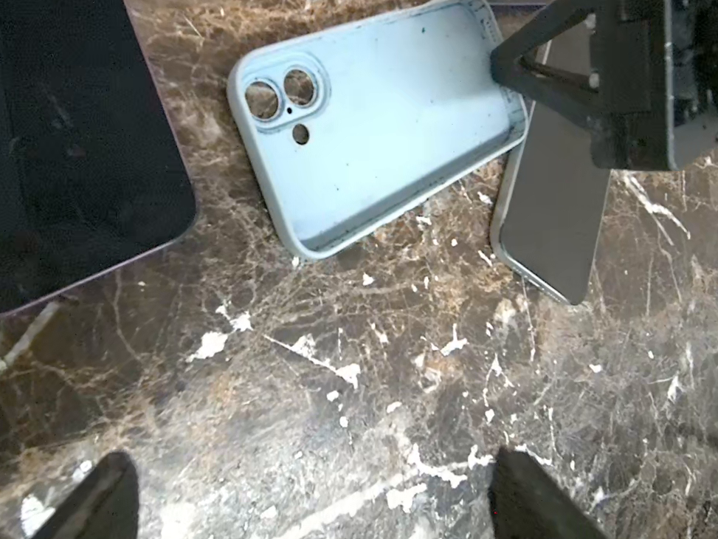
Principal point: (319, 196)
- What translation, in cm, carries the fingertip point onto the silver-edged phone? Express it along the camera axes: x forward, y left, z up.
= (16.1, -12.3, 4.6)
